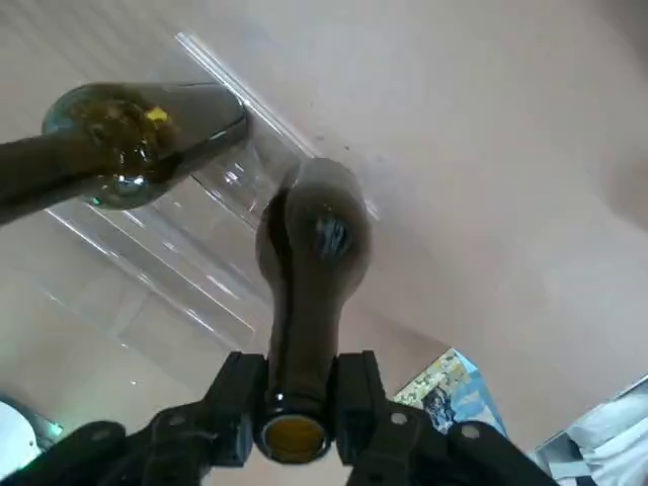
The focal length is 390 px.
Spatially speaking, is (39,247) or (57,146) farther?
(39,247)

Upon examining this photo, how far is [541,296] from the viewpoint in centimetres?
52.4

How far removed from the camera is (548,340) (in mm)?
550

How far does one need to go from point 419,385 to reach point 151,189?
1.534 ft

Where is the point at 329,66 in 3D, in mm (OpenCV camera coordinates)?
(3, -195, 421)

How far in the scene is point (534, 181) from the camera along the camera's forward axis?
468 millimetres

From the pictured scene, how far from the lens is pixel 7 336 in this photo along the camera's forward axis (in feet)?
1.774

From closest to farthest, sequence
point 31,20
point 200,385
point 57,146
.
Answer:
1. point 57,146
2. point 31,20
3. point 200,385

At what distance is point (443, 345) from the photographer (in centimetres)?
55.2

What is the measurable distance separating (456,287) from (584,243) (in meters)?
0.170

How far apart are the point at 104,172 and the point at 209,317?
373 millimetres

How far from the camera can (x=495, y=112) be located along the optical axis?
43.9 centimetres

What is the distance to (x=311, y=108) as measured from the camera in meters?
0.437

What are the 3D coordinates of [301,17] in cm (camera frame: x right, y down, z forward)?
(-2.7, -23.9, 40.4)

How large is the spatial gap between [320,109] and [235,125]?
10.7 centimetres

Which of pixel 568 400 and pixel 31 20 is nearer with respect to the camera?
pixel 31 20

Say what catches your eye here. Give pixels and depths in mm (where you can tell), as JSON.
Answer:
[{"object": "broader dark bottle", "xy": [316, 233]}, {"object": "slimmer bottle", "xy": [153, 142], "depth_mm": 217}]

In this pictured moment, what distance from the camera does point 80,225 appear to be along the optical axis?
1.586ft
